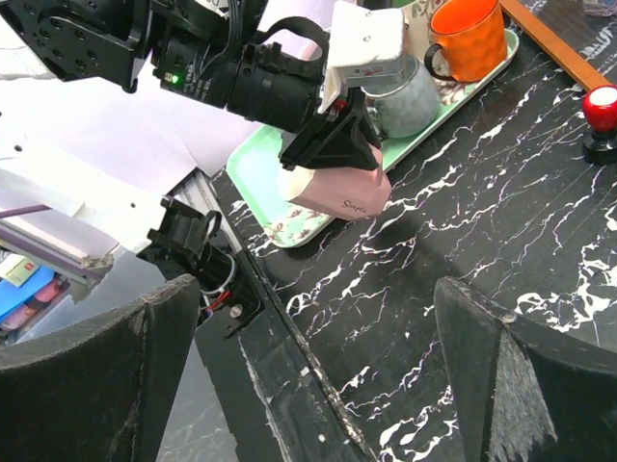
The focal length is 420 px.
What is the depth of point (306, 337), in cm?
49.5
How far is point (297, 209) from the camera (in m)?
0.617
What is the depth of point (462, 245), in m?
0.457
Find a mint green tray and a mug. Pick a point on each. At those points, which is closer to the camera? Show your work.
Mint green tray: at (292, 223), depth ≈ 60.6 cm
Mug: at (468, 19), depth ≈ 53.3 cm
Depths: 53.3 < 60.6
Closer to the camera: mug
